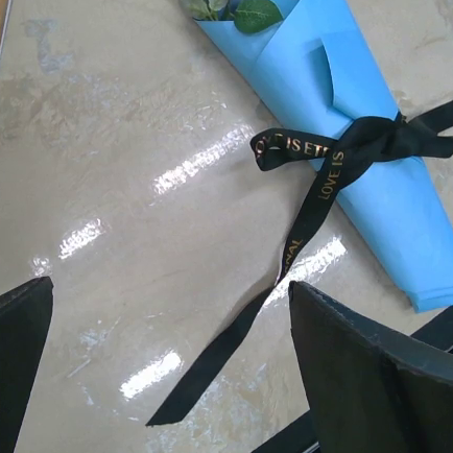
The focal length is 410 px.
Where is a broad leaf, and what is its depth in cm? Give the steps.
Pixel: (258, 13)
Opposite edges: (234, 24), (274, 4)
Size in the image = √((274 - 234)² + (24 - 4)²) = 45 px
True size ≈ 3.5 cm
Distance from the camera = focal length · true size / size in the image = 410 · 3.5 / 45 = 31.9 cm
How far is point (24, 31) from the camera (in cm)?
38.9
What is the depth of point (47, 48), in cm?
39.0
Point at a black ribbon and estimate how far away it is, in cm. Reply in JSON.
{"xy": [374, 138], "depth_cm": 33.8}
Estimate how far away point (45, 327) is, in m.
0.140
